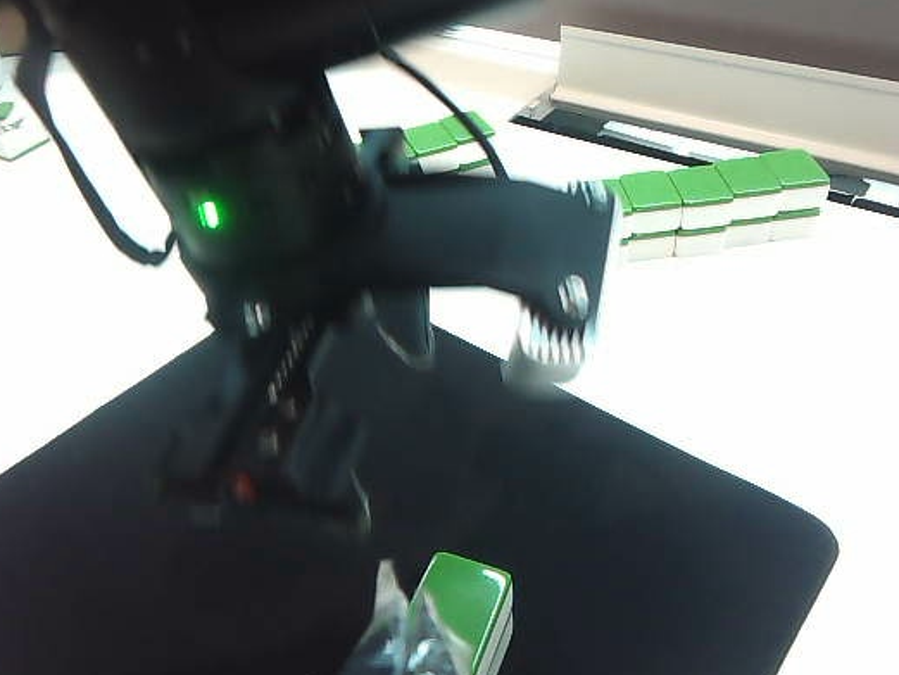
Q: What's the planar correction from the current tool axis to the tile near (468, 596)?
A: right 0.1 cm / down 17.2 cm
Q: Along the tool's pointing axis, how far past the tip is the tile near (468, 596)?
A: around 13.3 cm
